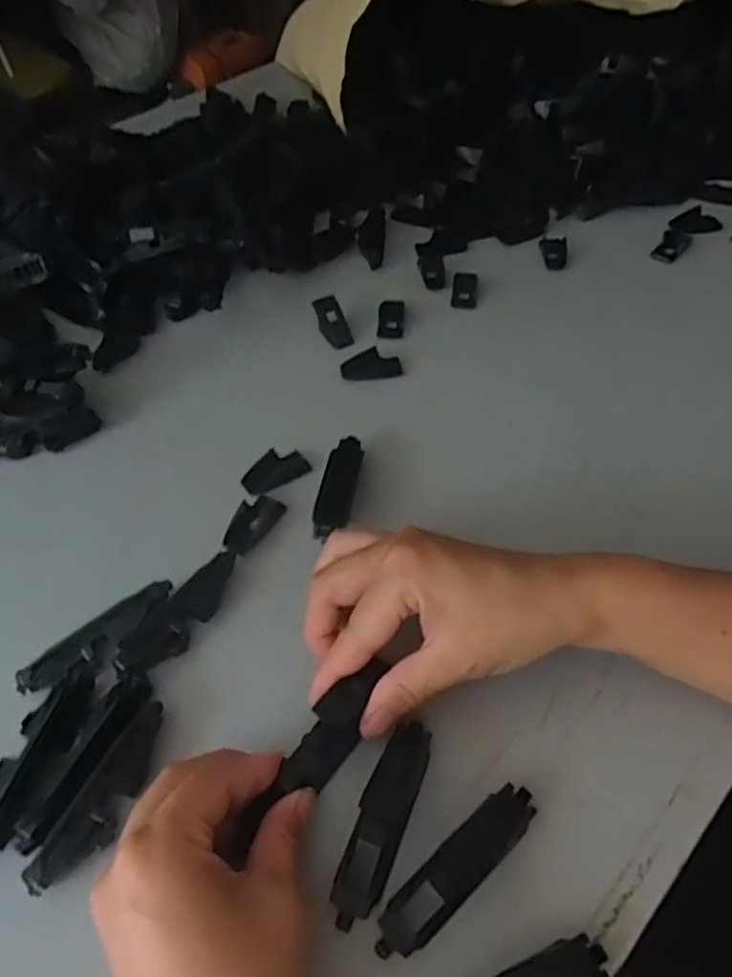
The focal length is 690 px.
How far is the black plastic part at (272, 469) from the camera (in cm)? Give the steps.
Edges: (242, 485), (302, 454)
True span ≈ 4.0 cm
Span in pixels = √((302 - 242)² + (485 - 454)²) = 68 px
Depth = focal length × true span / span in pixels = 690 × 4.0 / 68 = 40.6 cm
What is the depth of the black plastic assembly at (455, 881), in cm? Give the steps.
Edges: (529, 791), (377, 954)
True span ≈ 8.7 cm
Span in pixels = √((529 - 377)² + (954 - 791)²) = 223 px
Depth = focal length × true span / span in pixels = 690 × 8.7 / 223 = 26.9 cm
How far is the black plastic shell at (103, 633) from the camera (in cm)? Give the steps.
Edges: (17, 690), (172, 586)
True span ≈ 9.1 cm
Span in pixels = √((172 - 17)² + (690 - 586)²) = 187 px
Depth = focal length × true span / span in pixels = 690 × 9.1 / 187 = 33.6 cm
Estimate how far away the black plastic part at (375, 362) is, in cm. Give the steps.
Edges: (340, 367), (400, 362)
True span ≈ 4.1 cm
Span in pixels = √((400 - 340)² + (367 - 362)²) = 60 px
Depth = focal length × true span / span in pixels = 690 × 4.1 / 60 = 47.1 cm
